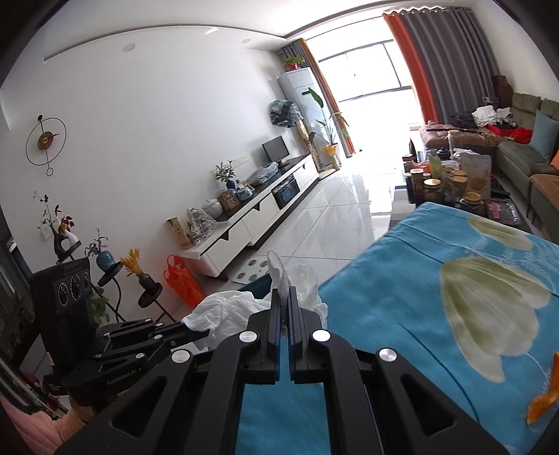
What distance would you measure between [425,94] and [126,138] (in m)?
3.70

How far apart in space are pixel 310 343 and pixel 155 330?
157mm

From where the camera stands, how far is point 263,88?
251.1 centimetres

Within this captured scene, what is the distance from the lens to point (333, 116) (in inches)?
114.48

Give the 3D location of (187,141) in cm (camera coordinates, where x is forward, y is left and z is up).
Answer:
(174.1, 89.6, 95.7)

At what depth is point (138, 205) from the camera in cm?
143.8

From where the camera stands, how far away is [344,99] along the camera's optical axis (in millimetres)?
3331

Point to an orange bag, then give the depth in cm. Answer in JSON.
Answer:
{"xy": [182, 280], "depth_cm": 145.2}

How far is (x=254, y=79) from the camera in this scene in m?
2.37

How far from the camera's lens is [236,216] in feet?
5.86

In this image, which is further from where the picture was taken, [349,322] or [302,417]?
[349,322]

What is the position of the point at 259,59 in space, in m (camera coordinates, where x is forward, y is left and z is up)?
(2.406, 0.340, 2.816)

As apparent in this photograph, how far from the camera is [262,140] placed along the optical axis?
2506 millimetres

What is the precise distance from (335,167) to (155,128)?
97.31 inches

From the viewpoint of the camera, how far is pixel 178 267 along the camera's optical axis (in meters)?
1.54

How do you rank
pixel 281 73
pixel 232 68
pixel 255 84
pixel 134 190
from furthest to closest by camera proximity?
pixel 281 73, pixel 255 84, pixel 232 68, pixel 134 190

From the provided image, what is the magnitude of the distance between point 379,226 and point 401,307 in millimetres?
1513

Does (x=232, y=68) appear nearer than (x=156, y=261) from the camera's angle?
No
